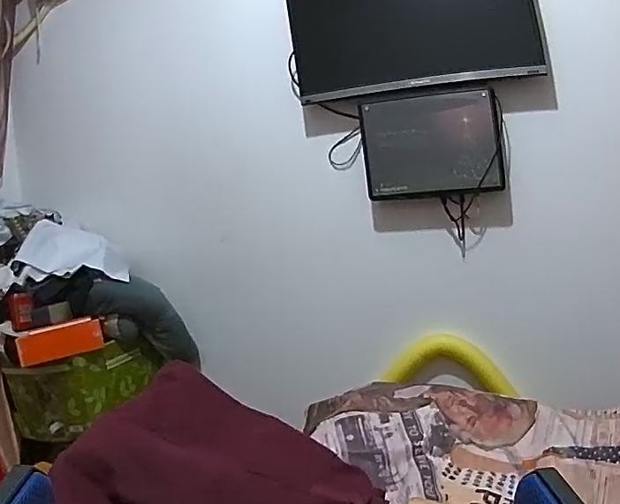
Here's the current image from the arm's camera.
(1) camera to the spot at pixel (x=124, y=61) distance pls
(Unit: centimeters)
Solution: 184
(2) Less than 80 cm from the camera: is that where the spot at pixel (x=550, y=330) is?
Solution: nope
(3) Say which is nearer to the lens: the spot at pixel (x=55, y=63) or the spot at pixel (x=492, y=23).
Solution: spot at pixel (x=492, y=23)
(4) Let me know the depth of the spot at pixel (x=525, y=33). (Unit: centimeters)
Solution: 132
(5) Say the depth of the spot at pixel (x=8, y=229). (Unit: centimeters)
Solution: 188
(6) How far does the camera sit from the spot at pixel (x=377, y=53) (centimeters)?
Solution: 146
